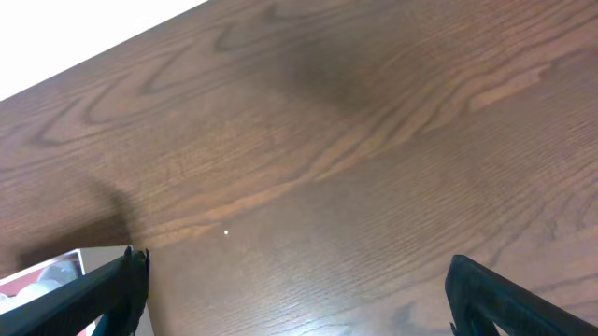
Prompt: How far is the spot at (579, 29) from where the picture was taken (centimeters)?
Response: I'd estimate 39.8 cm.

Prompt: the depth at the spot at (300, 287) (centimeters)?
Response: It's roughly 38.1 cm from the lens.

Prompt: Which one's further back, the spot at (501, 289) or the spot at (21, 91)?
Response: My answer is the spot at (21, 91).

Prompt: What's the distance from my viewpoint to the spot at (234, 174) (centimeters)?
Response: 42.5 cm.

